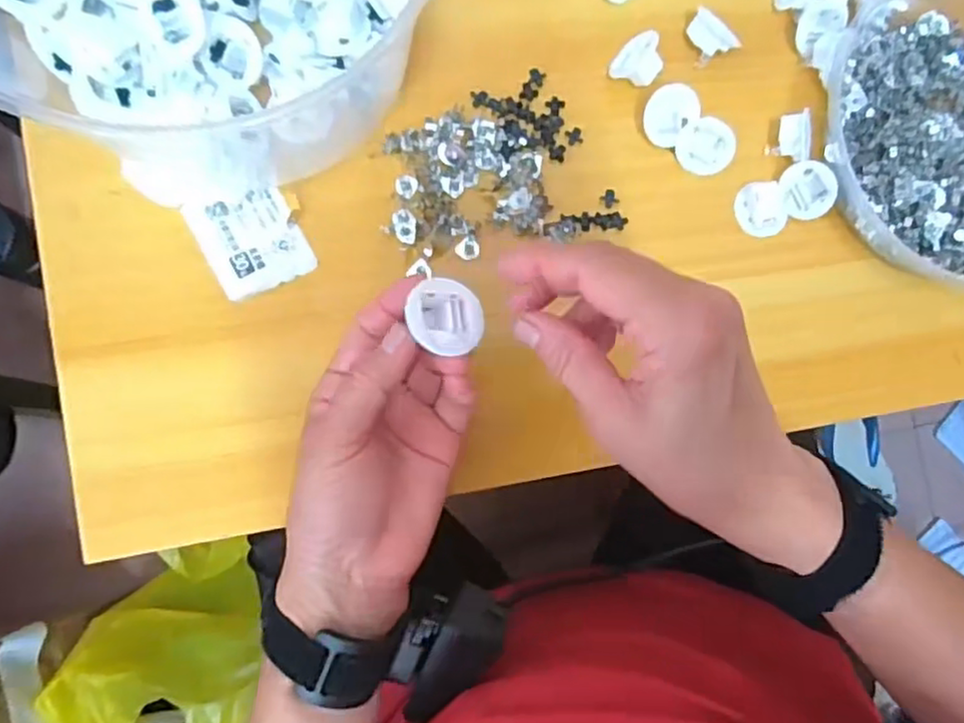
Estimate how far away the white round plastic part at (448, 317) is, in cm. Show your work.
Opposite edges: (442, 277), (442, 358)
Physical size ~ 3.4 cm
Apparent size = 358 - 277 = 81 px
Focal length ~ 660 px
Distance = focal length * physical size / apparent size = 660 * 3.4 / 81 = 27.7 cm
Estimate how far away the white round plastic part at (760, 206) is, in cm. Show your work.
Opposite edges: (760, 181), (760, 239)
Physical size ~ 3.4 cm
Apparent size = 239 - 181 = 58 px
Distance = focal length * physical size / apparent size = 660 * 3.4 / 58 = 38.7 cm
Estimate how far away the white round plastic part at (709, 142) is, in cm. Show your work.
Opposite edges: (674, 146), (736, 146)
Physical size ~ 3.6 cm
Apparent size = 736 - 674 = 62 px
Distance = focal length * physical size / apparent size = 660 * 3.6 / 62 = 38.3 cm
